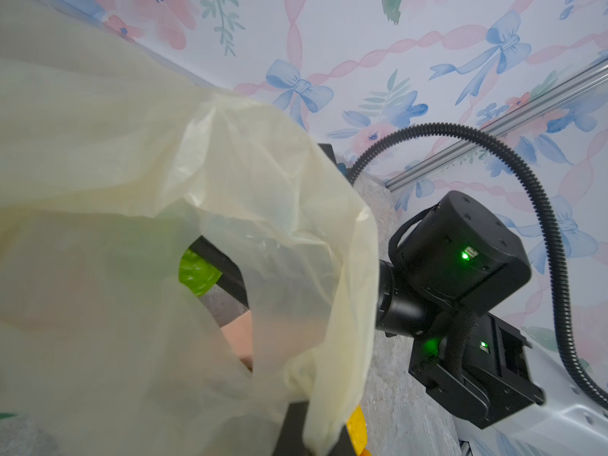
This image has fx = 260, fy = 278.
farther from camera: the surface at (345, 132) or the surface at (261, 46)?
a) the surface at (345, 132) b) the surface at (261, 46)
a)
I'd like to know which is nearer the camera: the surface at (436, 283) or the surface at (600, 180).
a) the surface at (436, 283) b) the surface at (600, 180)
a)
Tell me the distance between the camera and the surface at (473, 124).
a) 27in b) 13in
a)
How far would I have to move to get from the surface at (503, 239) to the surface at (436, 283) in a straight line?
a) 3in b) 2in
b)
